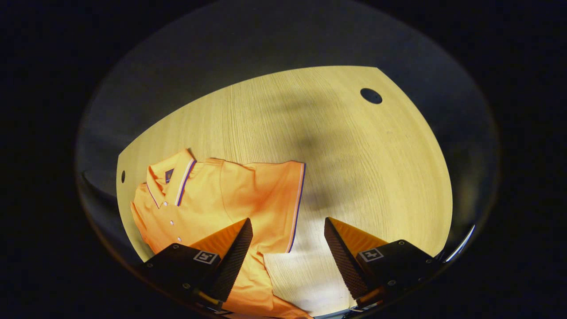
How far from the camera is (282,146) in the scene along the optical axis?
22.9cm

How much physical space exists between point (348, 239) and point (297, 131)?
0.196 metres

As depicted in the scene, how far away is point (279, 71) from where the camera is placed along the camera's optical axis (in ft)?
0.961

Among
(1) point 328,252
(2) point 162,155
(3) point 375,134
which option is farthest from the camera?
(2) point 162,155

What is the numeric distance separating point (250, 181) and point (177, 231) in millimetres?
210

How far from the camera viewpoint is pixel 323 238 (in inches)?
7.00

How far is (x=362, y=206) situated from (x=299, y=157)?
0.437 feet

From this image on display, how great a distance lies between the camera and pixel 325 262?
0.163m

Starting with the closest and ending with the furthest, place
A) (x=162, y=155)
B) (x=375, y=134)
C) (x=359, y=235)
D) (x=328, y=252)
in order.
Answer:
(x=359, y=235) < (x=328, y=252) < (x=375, y=134) < (x=162, y=155)

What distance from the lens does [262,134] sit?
241mm

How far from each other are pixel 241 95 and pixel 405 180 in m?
0.393

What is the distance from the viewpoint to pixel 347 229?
10.9 cm

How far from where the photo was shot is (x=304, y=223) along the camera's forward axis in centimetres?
18.8

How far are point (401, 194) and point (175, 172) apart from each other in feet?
1.400

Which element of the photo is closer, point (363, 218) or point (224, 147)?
point (363, 218)

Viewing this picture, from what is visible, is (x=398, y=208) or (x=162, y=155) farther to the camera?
(x=162, y=155)

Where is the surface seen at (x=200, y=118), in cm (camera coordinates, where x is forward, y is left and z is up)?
(27.7, 19.6, 11.8)

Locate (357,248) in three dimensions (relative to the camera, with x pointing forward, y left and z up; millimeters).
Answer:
(76, -53, -71)

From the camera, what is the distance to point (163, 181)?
0.235 m

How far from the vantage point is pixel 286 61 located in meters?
0.257

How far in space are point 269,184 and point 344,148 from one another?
136 millimetres

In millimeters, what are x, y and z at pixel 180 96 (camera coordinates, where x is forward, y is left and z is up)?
(256, 275, 200)

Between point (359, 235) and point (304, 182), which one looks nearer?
point (359, 235)
